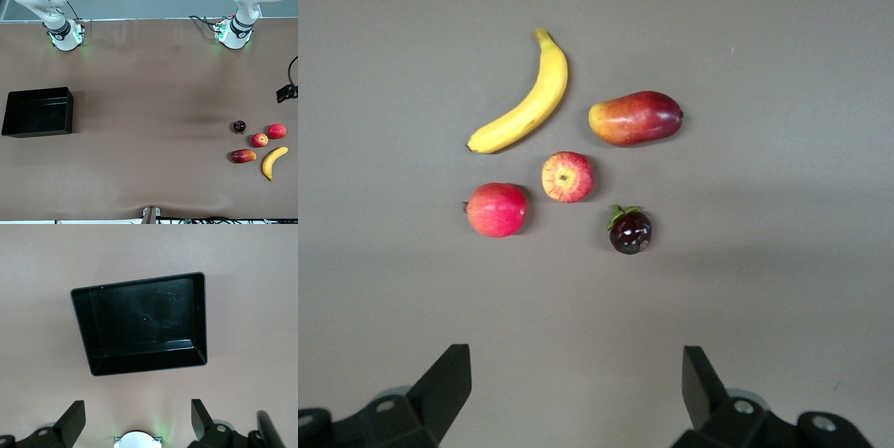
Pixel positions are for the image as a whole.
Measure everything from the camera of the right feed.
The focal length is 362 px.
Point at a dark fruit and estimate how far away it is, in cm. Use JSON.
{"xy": [630, 232], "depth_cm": 48.4}
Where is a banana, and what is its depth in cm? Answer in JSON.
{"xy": [540, 101], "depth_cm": 47.3}
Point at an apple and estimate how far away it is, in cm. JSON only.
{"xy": [566, 177], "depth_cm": 46.3}
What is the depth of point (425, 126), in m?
0.53
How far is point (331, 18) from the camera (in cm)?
50.7
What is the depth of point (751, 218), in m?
0.52
